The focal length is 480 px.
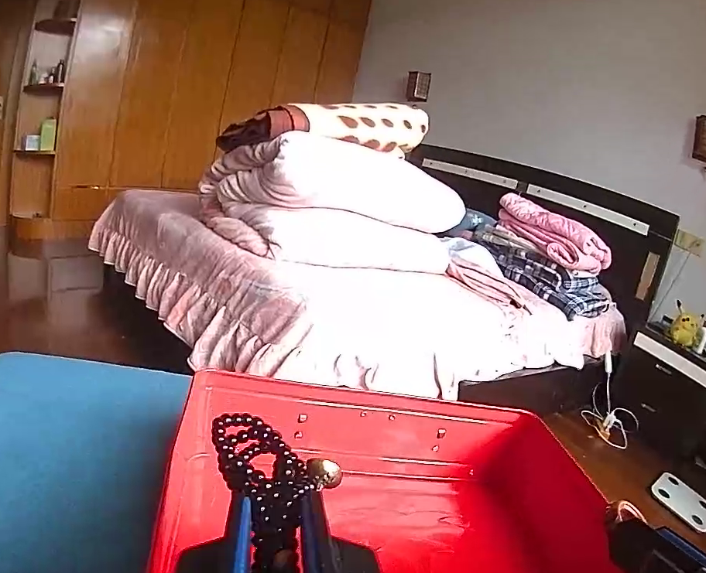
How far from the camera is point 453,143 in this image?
3.141m

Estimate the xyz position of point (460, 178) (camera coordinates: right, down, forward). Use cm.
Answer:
(72.5, -73.5, 307.0)

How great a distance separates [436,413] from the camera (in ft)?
1.032

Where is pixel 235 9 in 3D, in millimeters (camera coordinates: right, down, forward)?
(-753, -2122, 3055)

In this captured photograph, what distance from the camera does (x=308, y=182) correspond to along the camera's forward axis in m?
1.078

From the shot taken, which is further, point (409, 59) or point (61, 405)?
point (409, 59)

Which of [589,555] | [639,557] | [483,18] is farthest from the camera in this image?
[483,18]

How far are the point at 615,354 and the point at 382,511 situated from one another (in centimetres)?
206.7

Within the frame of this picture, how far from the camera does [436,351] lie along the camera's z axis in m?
1.133

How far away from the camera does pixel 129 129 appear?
289.6 cm

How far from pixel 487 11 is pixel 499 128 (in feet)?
3.071

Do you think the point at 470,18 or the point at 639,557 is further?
the point at 470,18

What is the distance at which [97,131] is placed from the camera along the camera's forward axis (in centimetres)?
276.2

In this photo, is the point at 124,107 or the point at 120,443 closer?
the point at 120,443

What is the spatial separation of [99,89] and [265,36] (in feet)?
4.280

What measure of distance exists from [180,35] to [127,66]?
1.439ft

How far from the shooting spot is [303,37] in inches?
136.42

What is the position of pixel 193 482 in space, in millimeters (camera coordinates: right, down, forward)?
(-92, 112, 247)

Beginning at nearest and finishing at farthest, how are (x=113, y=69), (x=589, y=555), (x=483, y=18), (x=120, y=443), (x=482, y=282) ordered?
1. (x=589, y=555)
2. (x=120, y=443)
3. (x=482, y=282)
4. (x=113, y=69)
5. (x=483, y=18)

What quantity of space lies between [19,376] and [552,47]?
123.94 inches

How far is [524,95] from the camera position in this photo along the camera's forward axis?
271.3cm

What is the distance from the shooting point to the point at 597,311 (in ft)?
5.744

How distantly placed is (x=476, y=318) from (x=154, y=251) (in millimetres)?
1031
